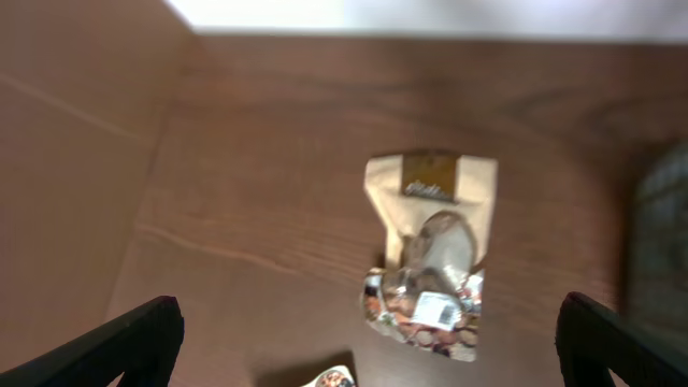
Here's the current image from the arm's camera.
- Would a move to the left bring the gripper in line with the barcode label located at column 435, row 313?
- No.
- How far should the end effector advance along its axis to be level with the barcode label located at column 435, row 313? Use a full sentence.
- Counting only the direction the gripper points, the barcode label located at column 435, row 313 is ahead of the jaw tips by 20.8cm.
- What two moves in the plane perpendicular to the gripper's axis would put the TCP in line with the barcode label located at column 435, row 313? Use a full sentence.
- In the gripper's frame, pointing the fingers straight at the barcode label located at column 435, row 313 calls for a shift of 9.6cm to the right and 20.6cm down.
